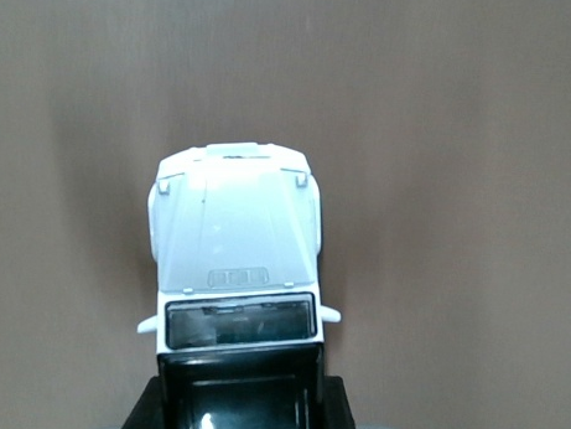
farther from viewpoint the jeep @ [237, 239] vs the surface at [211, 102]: surface at [211, 102]
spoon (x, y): Not in this picture.
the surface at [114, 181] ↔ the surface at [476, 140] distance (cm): 12.7
